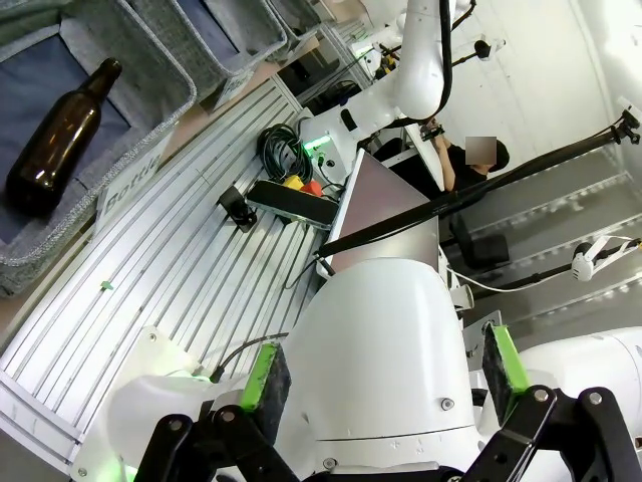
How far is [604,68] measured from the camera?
2.44 m

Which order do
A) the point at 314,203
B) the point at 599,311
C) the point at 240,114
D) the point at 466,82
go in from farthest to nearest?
the point at 466,82
the point at 599,311
the point at 240,114
the point at 314,203

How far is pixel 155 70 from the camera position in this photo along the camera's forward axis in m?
0.35

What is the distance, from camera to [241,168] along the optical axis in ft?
2.42

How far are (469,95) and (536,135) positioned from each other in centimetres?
87.3

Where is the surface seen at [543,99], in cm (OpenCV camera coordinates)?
(228.2, -150.6, 303.9)

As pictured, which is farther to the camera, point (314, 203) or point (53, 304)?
point (314, 203)

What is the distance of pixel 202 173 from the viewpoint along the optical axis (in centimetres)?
63.9

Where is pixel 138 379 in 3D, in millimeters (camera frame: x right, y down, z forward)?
(-236, 171, 409)

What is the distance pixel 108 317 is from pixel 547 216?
12.382ft

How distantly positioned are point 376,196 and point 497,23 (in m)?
2.90

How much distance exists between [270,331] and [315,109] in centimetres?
178.5

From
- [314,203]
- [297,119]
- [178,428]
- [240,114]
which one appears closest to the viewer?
[178,428]

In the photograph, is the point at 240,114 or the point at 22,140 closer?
the point at 22,140

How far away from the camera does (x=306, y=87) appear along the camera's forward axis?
199.6cm

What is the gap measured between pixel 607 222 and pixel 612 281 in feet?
2.31

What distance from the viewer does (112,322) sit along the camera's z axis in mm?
419

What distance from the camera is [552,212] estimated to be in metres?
3.15

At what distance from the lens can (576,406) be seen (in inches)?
3.20

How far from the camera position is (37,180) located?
228 millimetres

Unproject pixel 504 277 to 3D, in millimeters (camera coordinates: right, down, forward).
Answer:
(1733, 293, 3144)

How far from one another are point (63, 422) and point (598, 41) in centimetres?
410.1

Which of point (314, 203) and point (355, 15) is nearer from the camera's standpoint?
point (314, 203)
